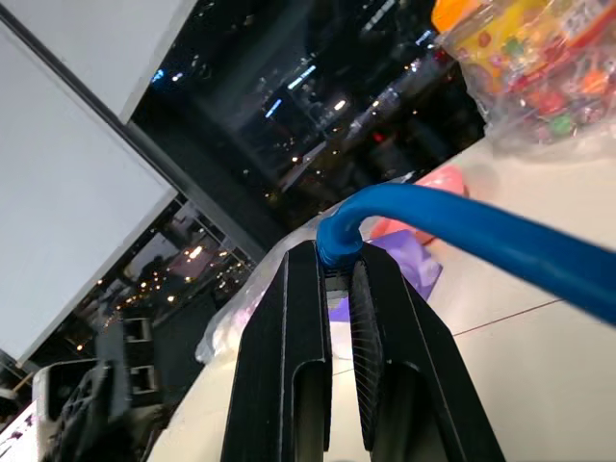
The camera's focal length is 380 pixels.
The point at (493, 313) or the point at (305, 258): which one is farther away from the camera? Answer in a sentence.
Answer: I think the point at (493, 313).
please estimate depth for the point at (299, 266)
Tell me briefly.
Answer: Roughly 3.2 inches from the viewpoint.
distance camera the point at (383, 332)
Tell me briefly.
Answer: 2.5 inches from the camera.
